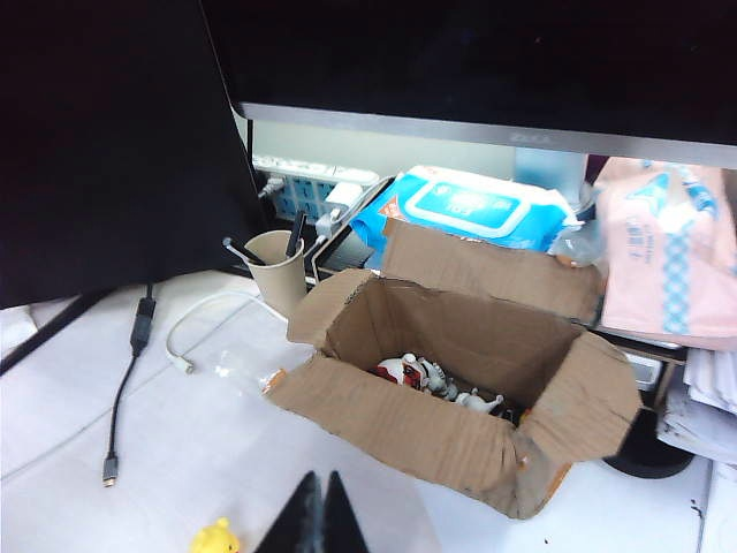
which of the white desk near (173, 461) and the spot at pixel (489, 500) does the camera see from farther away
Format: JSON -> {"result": "white desk near (173, 461)"}
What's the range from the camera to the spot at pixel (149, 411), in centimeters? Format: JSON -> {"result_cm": 58.1}
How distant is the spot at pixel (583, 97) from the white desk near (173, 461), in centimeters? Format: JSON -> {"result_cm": 49.9}
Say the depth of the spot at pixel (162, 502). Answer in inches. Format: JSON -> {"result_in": 19.4}
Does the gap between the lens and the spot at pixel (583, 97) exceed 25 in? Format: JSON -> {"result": false}
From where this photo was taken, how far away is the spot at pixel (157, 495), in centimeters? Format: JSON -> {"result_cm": 50.0}
